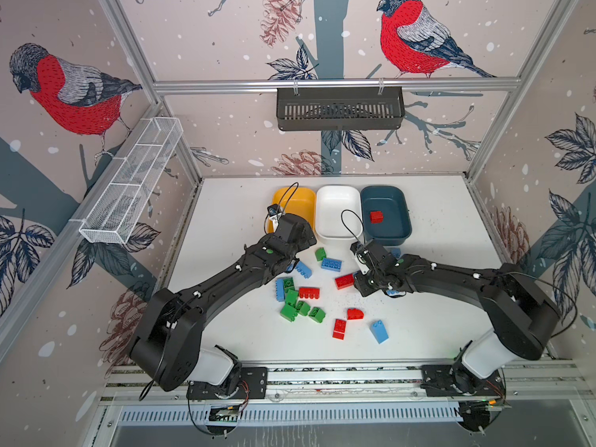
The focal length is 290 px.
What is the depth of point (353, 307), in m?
0.86
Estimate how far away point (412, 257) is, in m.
0.67
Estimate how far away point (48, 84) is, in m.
0.61
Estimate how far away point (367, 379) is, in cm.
76.7
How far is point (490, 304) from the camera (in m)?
0.45
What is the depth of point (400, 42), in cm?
88.1
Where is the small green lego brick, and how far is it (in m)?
(320, 253), 0.973 m
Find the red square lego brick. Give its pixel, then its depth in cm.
(377, 216), 106.3 cm
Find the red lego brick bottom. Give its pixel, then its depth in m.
(339, 331), 0.822 m
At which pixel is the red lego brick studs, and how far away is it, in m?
(304, 292), 0.878 m
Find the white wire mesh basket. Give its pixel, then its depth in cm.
(126, 198), 75.3 cm
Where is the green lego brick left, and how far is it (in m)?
(289, 313), 0.849 m
